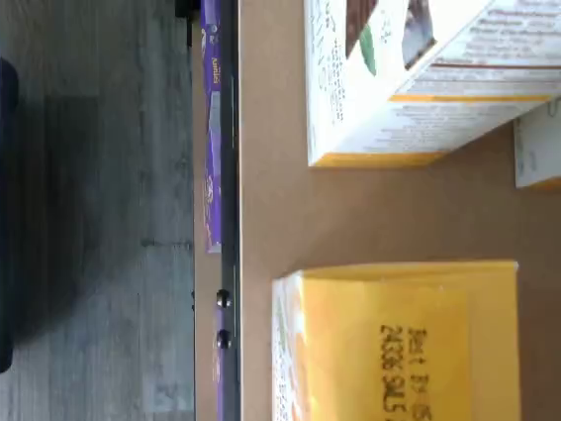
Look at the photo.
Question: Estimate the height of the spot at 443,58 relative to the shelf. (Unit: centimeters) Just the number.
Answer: 12.5

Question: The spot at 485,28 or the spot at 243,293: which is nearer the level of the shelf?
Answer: spot at 243,293

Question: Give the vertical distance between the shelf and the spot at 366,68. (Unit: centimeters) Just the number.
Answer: 8.8

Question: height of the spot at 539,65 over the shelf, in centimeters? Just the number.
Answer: 12.2

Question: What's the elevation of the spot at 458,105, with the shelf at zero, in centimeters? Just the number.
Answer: 9.1

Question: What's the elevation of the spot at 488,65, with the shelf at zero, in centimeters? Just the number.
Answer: 12.2

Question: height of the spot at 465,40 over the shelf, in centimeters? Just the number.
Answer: 13.5

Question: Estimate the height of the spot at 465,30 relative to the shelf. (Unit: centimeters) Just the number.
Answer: 14.0

